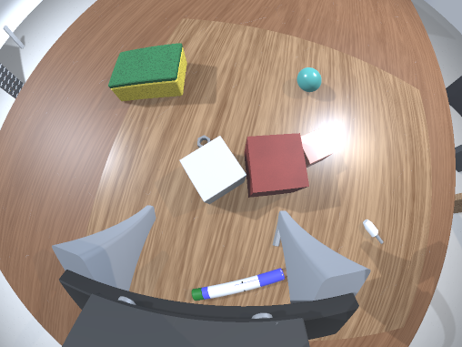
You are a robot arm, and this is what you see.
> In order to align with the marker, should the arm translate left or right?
right
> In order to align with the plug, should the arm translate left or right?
right
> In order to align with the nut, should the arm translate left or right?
left
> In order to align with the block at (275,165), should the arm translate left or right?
right
